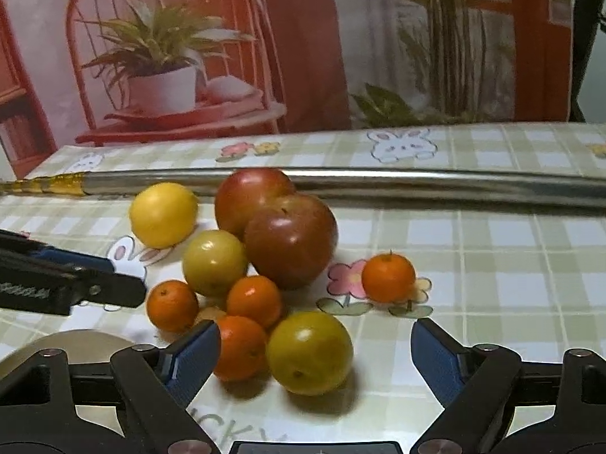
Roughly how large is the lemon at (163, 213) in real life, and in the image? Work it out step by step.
Physical size ≈ 5.6 cm
Edge pixels: (163, 182), (163, 248)
Apparent size = 248 - 182 = 66 px
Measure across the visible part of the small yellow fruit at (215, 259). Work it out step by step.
Physical size ≈ 4.6 cm
Edge pixels: (191, 286), (236, 237)
Apparent size = sqrt((236 - 191)^2 + (286 - 237)^2) = 67 px
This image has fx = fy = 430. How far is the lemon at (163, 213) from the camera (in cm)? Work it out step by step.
Distance from the camera = focal length * physical size / apparent size = 430 * 5.6 / 66 = 36.5 cm
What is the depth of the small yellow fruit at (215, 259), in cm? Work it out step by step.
Distance from the camera = focal length * physical size / apparent size = 430 * 4.6 / 67 = 29.5 cm
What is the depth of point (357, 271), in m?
0.306
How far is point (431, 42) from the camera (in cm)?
61.2
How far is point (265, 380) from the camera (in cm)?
24.2
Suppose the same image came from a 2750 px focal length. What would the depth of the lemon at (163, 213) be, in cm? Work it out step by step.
Distance from the camera = focal length * physical size / apparent size = 2750 * 5.6 / 66 = 233.3 cm
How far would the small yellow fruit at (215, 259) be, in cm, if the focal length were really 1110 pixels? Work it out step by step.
Distance from the camera = focal length * physical size / apparent size = 1110 * 4.6 / 67 = 76.2 cm
